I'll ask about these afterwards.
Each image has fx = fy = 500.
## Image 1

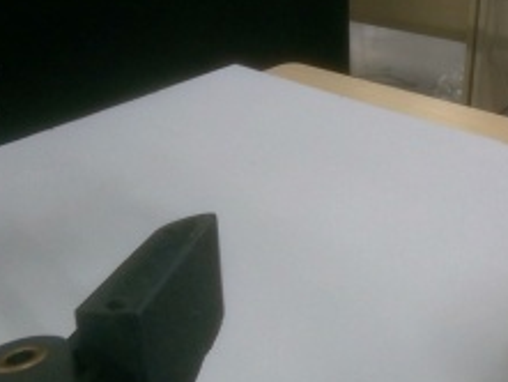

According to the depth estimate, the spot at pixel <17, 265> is 0.37 meters from the camera.
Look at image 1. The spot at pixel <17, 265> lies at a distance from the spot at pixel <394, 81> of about 2.05 meters.
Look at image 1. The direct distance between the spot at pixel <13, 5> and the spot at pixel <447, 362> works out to 1.21 meters.
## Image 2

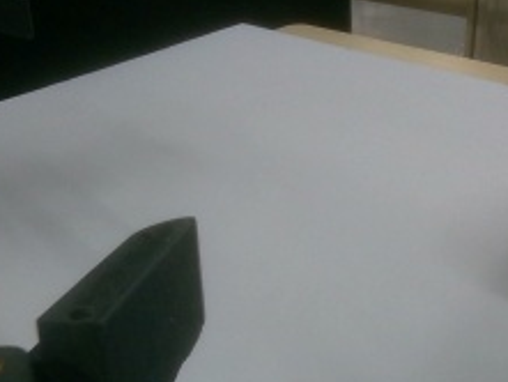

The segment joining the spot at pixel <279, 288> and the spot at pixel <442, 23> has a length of 2.11 meters.
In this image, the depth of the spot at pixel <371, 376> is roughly 0.22 meters.
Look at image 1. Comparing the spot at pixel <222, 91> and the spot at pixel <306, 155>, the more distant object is the spot at pixel <222, 91>.
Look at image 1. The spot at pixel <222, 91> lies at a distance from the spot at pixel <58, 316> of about 0.35 meters.
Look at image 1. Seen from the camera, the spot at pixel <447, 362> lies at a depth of 0.24 meters.
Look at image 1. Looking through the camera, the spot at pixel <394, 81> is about 2.19 meters away.
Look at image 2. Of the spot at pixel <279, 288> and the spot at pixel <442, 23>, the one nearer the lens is the spot at pixel <279, 288>.
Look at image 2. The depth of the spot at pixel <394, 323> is 0.24 meters.
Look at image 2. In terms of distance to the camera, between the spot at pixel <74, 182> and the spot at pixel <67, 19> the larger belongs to the spot at pixel <67, 19>.
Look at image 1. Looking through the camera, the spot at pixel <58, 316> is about 0.33 meters away.
